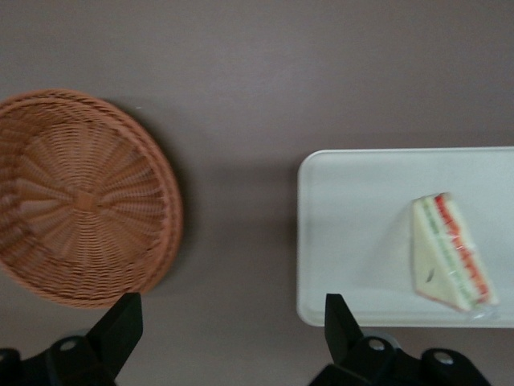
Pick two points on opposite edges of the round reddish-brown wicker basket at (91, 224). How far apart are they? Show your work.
Physical size ≈ 28.3 cm
Edge pixels: (91, 96), (91, 307)
Size in pixels = 307 - 96 = 211 px
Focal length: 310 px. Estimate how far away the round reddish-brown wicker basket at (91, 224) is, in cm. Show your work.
Depth = focal length · physical size / size in pixels = 310 · 28.3 / 211 = 41.6 cm
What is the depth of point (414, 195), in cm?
42.2
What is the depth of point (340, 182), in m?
0.424
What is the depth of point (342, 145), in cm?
41.1
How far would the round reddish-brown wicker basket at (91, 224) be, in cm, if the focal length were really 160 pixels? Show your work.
Depth = focal length · physical size / size in pixels = 160 · 28.3 / 211 = 21.5 cm
